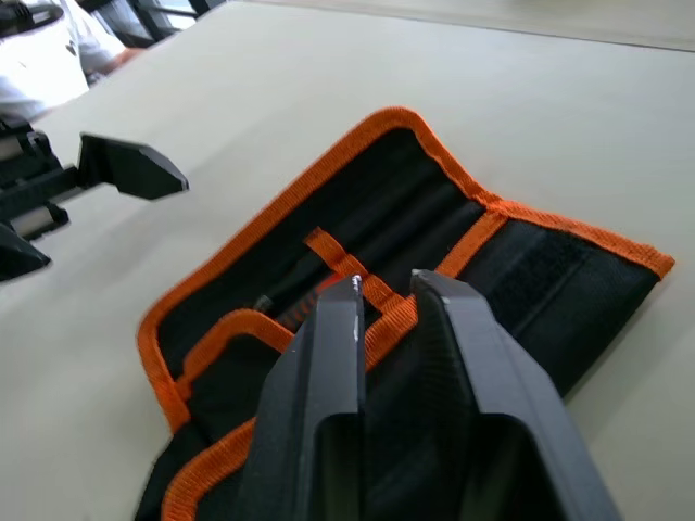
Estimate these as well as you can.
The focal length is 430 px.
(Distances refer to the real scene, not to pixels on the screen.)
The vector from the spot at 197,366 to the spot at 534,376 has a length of 0.15 m.
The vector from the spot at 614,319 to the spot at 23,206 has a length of 0.26 m.
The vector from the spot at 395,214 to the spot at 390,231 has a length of 0.01 m.
